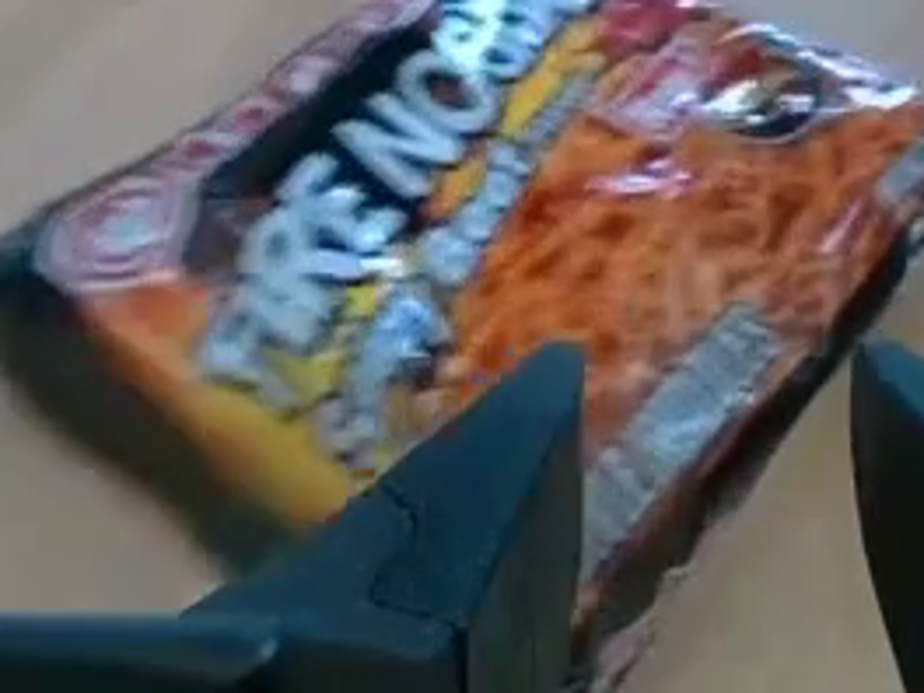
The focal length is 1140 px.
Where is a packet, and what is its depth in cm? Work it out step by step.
Location: (477, 246)
Endpoints: (276, 66), (759, 477)
Size in pixels = sqrt((759 - 276)^2 + (477 - 66)^2) = 634 px
True size: about 9.8 cm
Distance = focal length * true size / size in pixels = 1140 * 9.8 / 634 = 17.6 cm
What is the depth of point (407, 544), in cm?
6.6
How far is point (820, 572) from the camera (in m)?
0.171
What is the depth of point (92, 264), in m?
0.161
